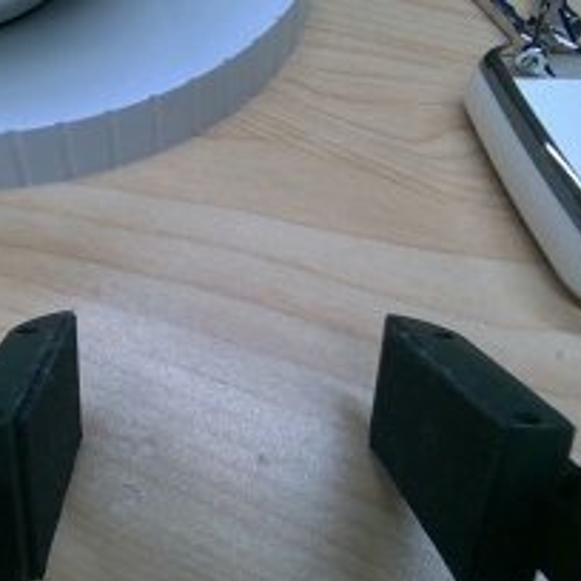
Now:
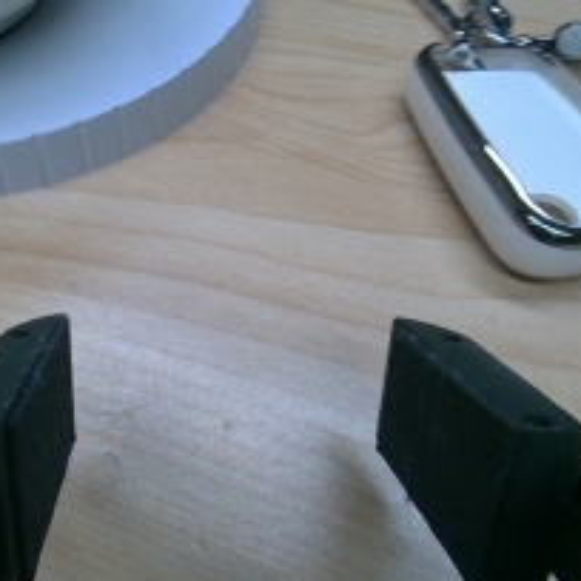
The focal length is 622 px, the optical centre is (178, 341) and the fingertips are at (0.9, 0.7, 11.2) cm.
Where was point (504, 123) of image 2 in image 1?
[578, 137]
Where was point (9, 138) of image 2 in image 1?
[33, 125]
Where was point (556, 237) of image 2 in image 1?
out of view
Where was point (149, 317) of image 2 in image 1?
[178, 332]
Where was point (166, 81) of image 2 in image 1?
[207, 71]
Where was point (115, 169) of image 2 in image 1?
[145, 165]
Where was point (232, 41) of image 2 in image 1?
[279, 32]
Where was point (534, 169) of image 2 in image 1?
out of view
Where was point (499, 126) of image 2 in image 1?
[573, 140]
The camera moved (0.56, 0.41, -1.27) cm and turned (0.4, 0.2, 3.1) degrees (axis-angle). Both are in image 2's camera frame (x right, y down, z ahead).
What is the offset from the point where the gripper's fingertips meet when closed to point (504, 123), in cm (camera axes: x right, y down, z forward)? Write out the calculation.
In image 1: (578, 137)
Lens distortion: small
Without the rotation = (578, 137) rotated by (-0.4, -0.2, -3.1) degrees = (563, 121)
Disparity in x = 563 − 504 = 59 px
Pixels from centre = 563 − 178 = 385 px
Depth = (focal length × move right − pixels from centre × move ahead) ÷ disparity = (622 × 0.56 − 385 × (-1.27)) ÷ 59 = (348.32 − (-488.95)) ÷ 59 = 837.27 ÷ 59 = 14.2 cm
Right of the camera = (x − centre x) × depth ÷ focal length = (504 − 178) × 14.2 ÷ 622 = 7.4 cm
Down from the camera = (y − centre y) × depth ÷ focal length = (123 − 341) × 14.2 ÷ 622 = -5.0 cm
Offset = (right, down, depth) − fingertips = (7.4, -5.0, 14.2) − (0.9, 0.7, 11.2) = (6.5, -5.7, 3.0) cm
Between the fingers? no
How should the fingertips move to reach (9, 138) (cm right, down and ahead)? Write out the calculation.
In image 1: (33, 125)
Lens distortion: small
Without the rotation = (33, 125) rotated by (-0.4, -0.2, -3.1) degrees = (20, 138)
Disparity in x = 20 − 9 = 11 px
Pixels from centre = 20 − 178 = -158 px
Depth = (focal length × move right − pixels from centre × move ahead) ÷ disparity = (622 × 0.56 − (-158) × (-1.27)) ÷ 11 = (348.32 − 200.66) ÷ 11 = 147.66 ÷ 11 = 13.4 cm
Right of the camera = (x − centre x) × depth ÷ focal length = (9 − 178) × 13.4 ÷ 622 = -3.6 cm
Down from the camera = (y − centre y) × depth ÷ focal length = (138 − 341) × 13.4 ÷ 622 = -4.4 cm
Offset = (right, down, depth) − fingertips = (-3.6, -4.4, 13.4) − (0.9, 0.7, 11.2) = (-4.5, -5.1, 2.2) cm
Between the fingers? no
